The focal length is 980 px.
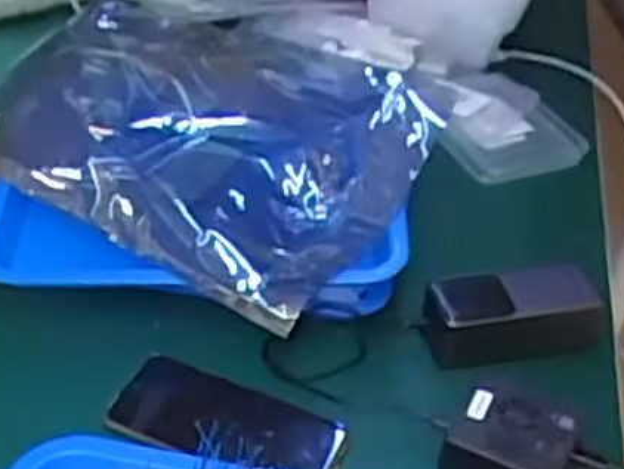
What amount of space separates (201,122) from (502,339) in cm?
28.5

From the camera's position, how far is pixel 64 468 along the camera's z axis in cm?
62.8

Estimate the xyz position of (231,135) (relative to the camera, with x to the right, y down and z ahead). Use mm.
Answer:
(-63, -77, 767)

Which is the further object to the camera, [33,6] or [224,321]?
[33,6]

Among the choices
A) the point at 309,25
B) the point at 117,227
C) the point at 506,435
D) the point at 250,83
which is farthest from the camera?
the point at 309,25

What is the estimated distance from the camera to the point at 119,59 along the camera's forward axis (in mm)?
814

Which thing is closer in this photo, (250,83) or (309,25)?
(250,83)

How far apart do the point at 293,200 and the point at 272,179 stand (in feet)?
0.076

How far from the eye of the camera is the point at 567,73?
104.8 cm

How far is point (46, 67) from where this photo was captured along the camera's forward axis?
817 millimetres

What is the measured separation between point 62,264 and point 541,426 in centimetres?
35.8

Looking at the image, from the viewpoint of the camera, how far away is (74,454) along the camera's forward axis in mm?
630

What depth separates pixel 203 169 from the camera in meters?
0.765

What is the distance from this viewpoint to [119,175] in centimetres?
78.3

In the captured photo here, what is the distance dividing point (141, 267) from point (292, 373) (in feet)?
0.455

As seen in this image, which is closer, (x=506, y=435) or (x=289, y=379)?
(x=506, y=435)

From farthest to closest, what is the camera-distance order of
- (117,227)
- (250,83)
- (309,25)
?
(309,25) > (250,83) > (117,227)

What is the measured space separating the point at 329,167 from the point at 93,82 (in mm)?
215

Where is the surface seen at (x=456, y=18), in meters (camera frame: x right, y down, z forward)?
(0.143, -0.214, 1.002)

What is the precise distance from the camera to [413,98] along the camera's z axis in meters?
0.794

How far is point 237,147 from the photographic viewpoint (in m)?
0.772

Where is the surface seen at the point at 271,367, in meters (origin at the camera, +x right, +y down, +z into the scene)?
(-0.031, 0.101, 0.740)

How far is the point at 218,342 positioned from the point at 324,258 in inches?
4.31
